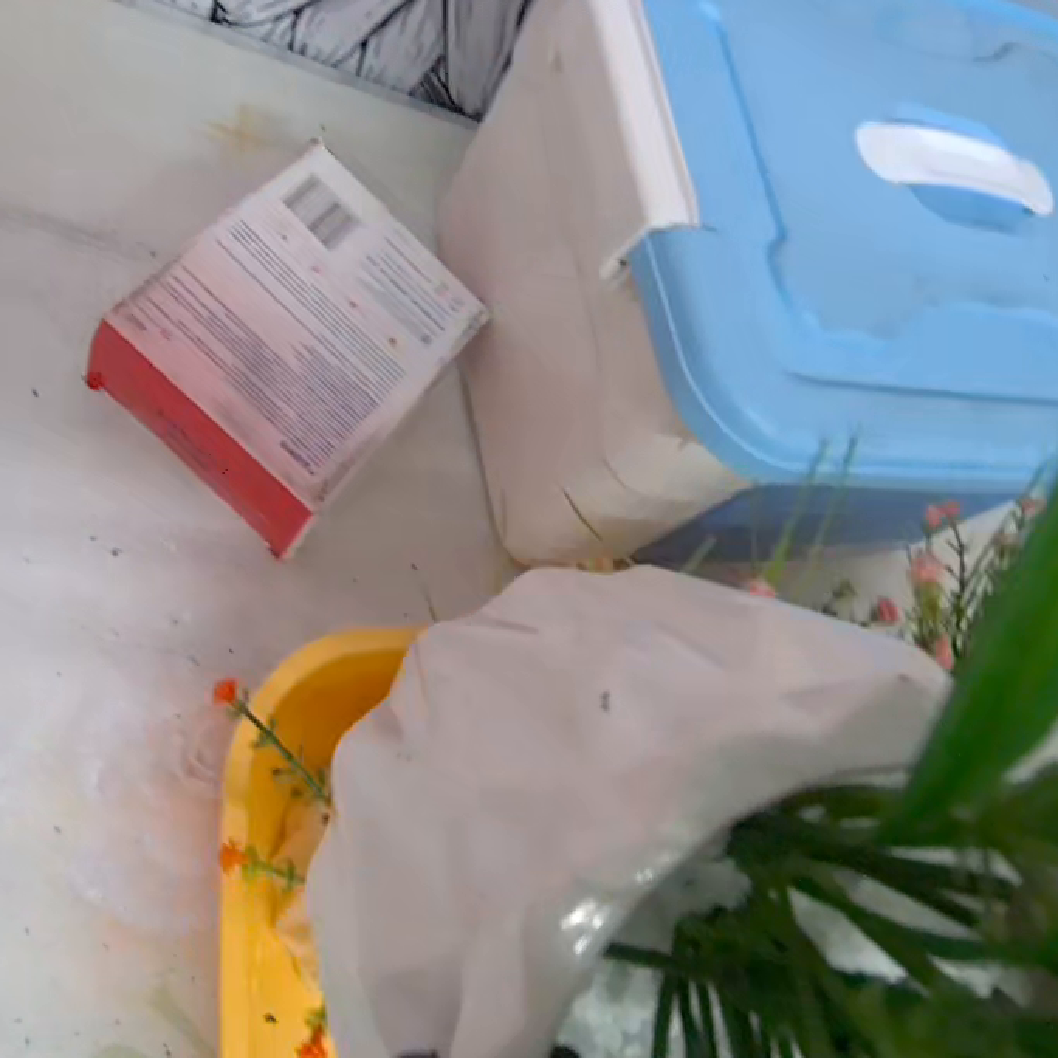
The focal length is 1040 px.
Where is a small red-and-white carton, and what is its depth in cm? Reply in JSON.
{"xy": [304, 321], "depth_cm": 41.5}
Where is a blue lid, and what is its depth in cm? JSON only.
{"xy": [903, 290], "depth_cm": 36.9}
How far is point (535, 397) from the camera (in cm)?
43.2
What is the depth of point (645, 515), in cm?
40.5
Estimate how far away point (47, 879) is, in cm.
34.3
